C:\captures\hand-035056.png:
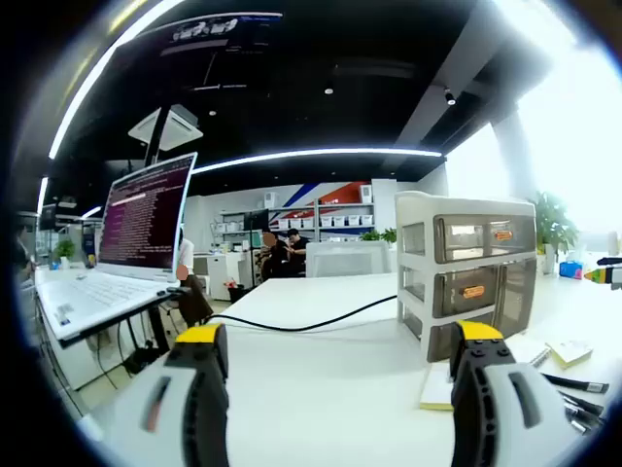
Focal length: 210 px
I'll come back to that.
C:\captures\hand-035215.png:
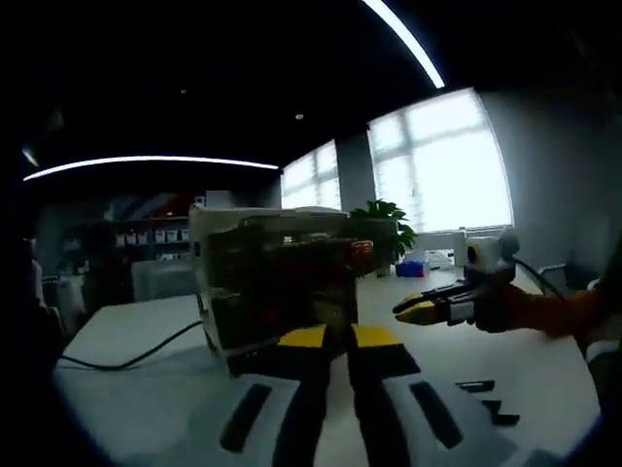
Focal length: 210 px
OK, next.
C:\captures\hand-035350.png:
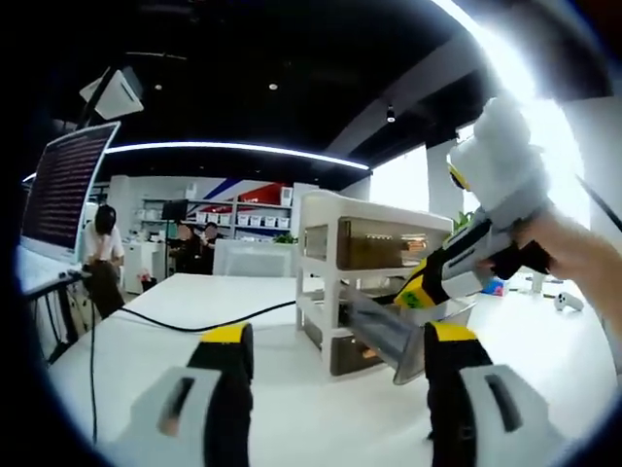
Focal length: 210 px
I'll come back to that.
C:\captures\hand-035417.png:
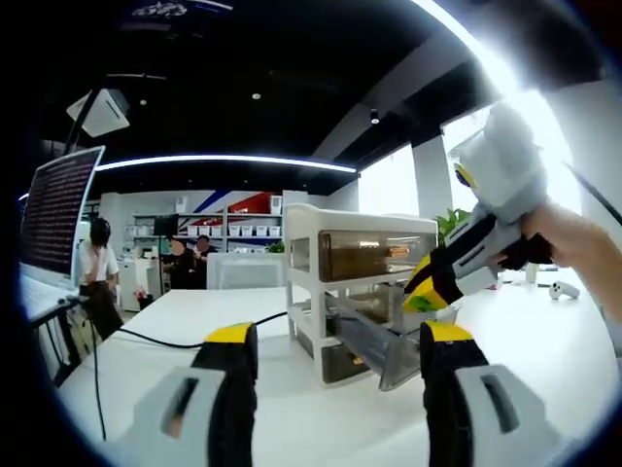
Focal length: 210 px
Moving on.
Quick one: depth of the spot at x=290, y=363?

0.28 meters.

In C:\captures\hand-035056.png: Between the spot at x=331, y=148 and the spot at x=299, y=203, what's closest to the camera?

The spot at x=331, y=148.

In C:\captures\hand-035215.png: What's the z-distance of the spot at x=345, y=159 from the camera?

3.03 meters.

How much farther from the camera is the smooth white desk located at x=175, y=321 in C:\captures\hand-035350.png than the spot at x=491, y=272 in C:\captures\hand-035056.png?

0.08 meters.

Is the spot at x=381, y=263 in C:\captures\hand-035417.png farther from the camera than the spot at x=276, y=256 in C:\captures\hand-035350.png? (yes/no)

No.

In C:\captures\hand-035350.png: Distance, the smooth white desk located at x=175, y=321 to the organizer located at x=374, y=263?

0.40 meters.

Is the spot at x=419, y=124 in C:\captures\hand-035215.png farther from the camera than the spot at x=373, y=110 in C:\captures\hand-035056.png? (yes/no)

No.

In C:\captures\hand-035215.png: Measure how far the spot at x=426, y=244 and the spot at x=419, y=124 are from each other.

1.53 meters.

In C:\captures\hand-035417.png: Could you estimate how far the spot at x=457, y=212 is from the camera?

0.82 meters.

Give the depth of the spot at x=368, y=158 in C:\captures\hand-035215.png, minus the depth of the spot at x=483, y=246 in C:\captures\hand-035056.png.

2.50 meters.

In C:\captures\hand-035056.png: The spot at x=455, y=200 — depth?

0.22 meters.

